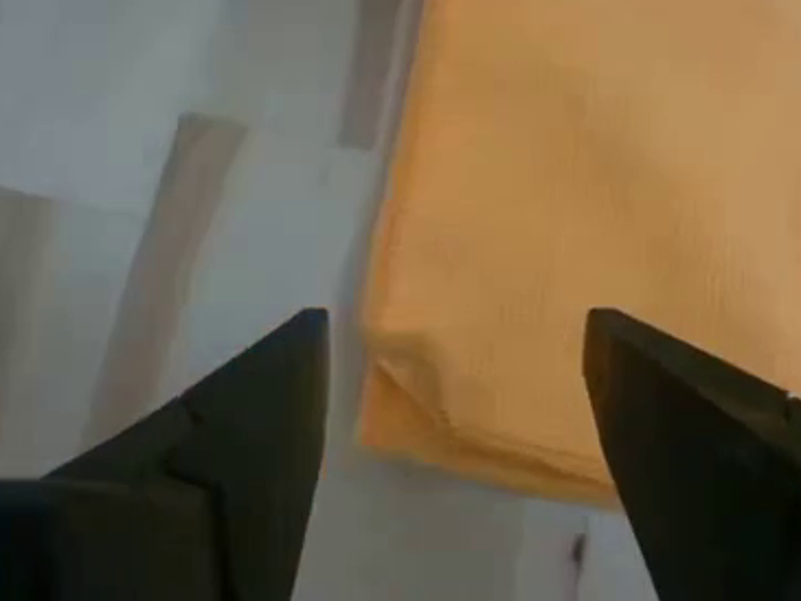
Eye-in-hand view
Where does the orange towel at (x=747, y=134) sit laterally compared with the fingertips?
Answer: I'd say 7.9 cm right.
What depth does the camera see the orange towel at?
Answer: Estimated at 17.8 cm.
